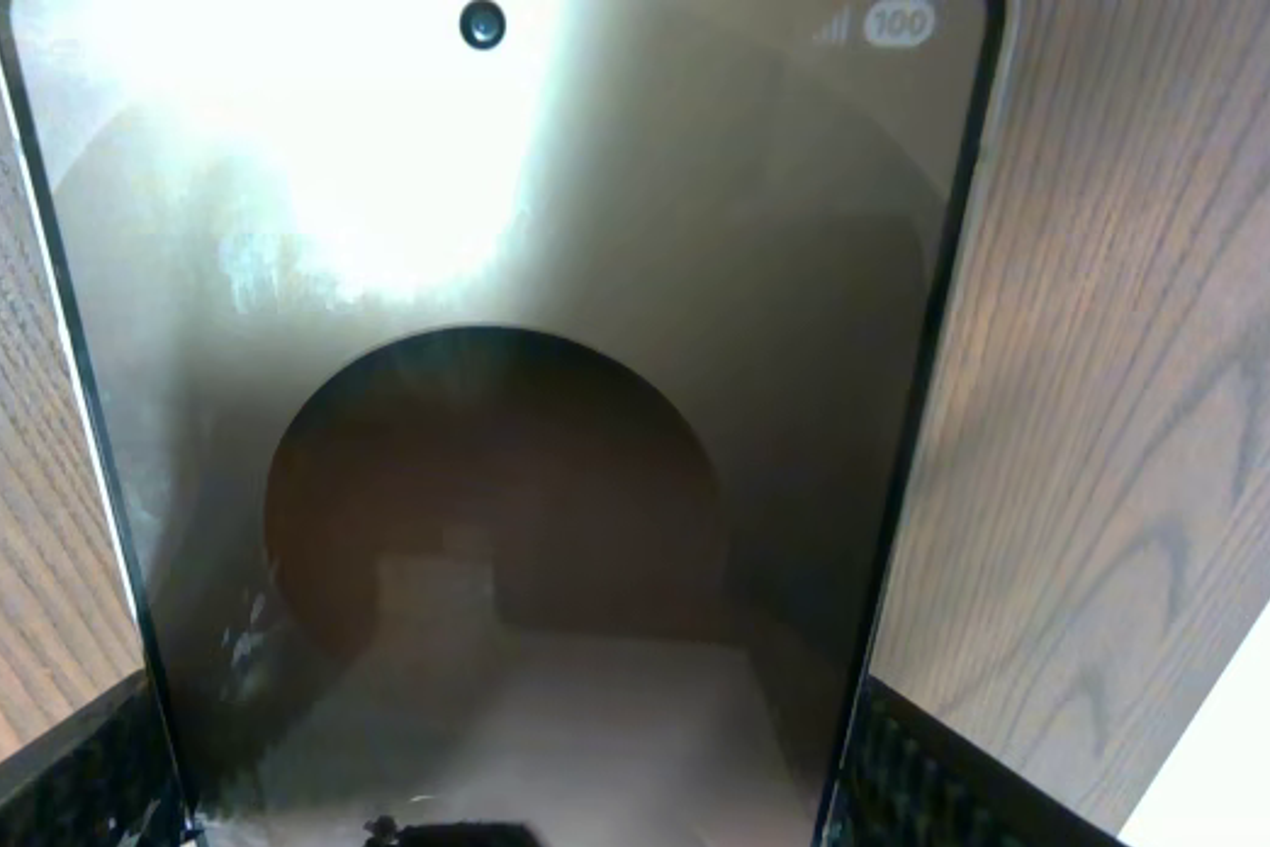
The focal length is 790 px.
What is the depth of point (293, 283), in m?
0.070
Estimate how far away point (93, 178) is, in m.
0.067
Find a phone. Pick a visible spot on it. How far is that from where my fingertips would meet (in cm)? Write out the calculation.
Where the fingertips would meet: pixel (518, 719), depth ≈ 9.5 cm
Phone: pixel (507, 256), depth ≈ 6.9 cm
Forward = object depth - fingertip depth = 6.9 - 9.5 = -2.6 cm
Right of the fingertips ≈ -0.1 cm
Down from the fingertips ≈ -4.9 cm
Total distance = √(forward² + right² + down²) = √((-2.6)² + (-0.1)² + (-4.9)²) = 5.5 cm
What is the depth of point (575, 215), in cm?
6.7
